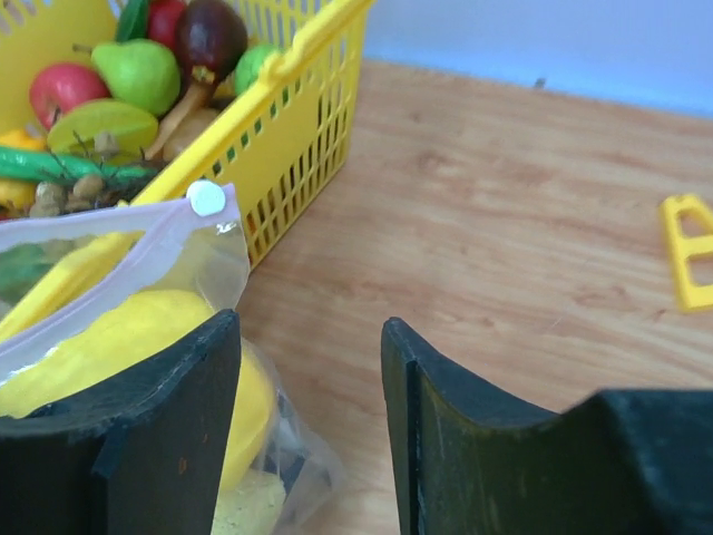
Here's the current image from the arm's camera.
Question: Give me the side offset to the yellow fruit at x=157, y=317, measured from the fingertips. Answer in a sentence.
Answer: Taken left-right from the claw, the yellow fruit at x=157, y=317 is located 8.5cm left.

Question: What distance separates the yellow fruit at x=157, y=317 from the camera? Answer in a sentence.
Answer: The camera's distance to the yellow fruit at x=157, y=317 comes out to 25.2cm.

